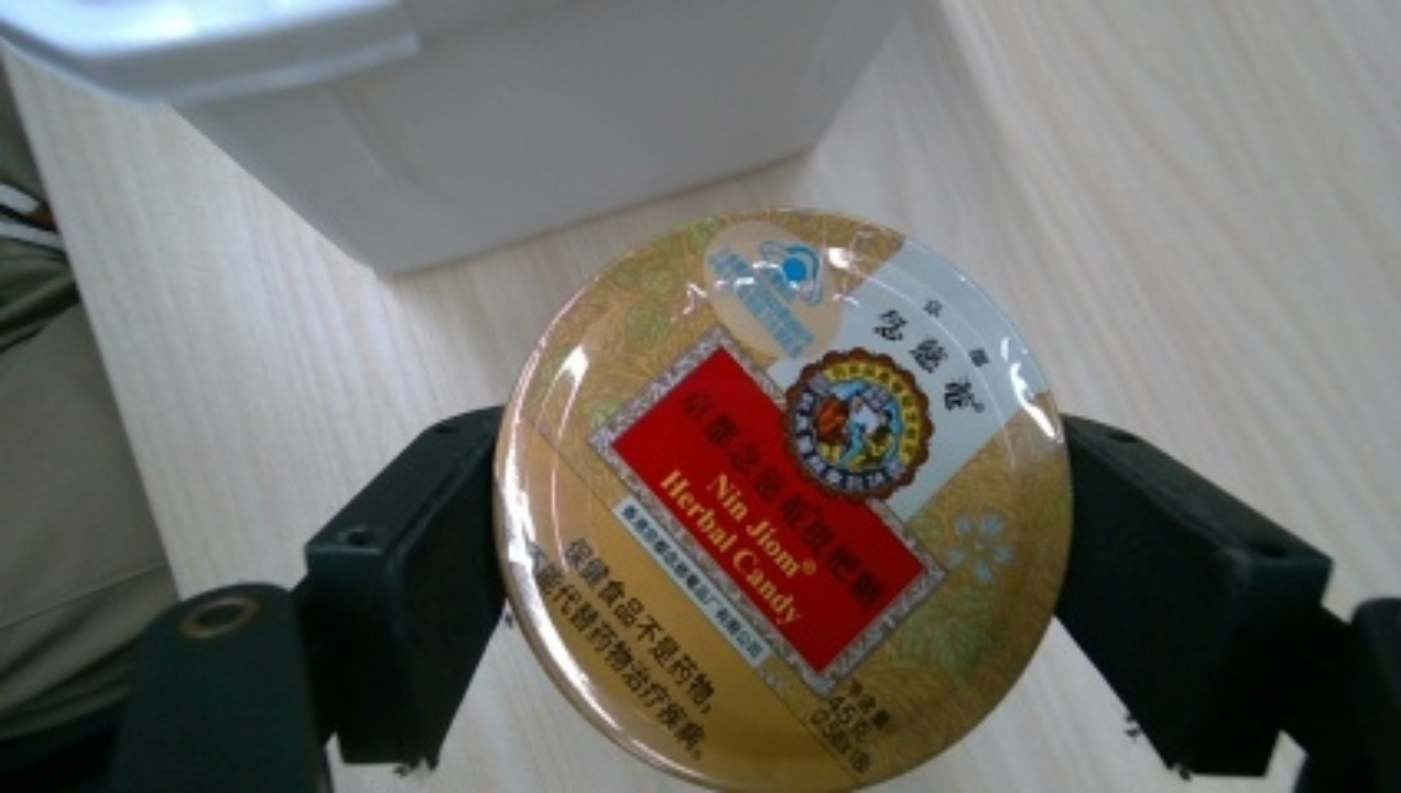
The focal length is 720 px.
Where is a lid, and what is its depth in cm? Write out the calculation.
Pixel: (784, 470)
Endpoints: (500, 498), (1068, 498)
Size in the image = 1068 - 500 = 568 px
Actual size: about 6.3 cm
Distance from the camera = focal length * actual size / size in the image = 720 * 6.3 / 568 = 8.0 cm
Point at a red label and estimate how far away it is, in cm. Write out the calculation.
Pixel: (801, 543)
Endpoints: (664, 395), (870, 618)
Size in the image = sqrt((870 - 664)^2 + (618 - 395)^2) = 304 px
Actual size: about 3.3 cm
Distance from the camera = focal length * actual size / size in the image = 720 * 3.3 / 304 = 7.8 cm
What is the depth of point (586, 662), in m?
0.076
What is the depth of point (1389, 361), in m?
0.264
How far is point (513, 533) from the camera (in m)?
0.077
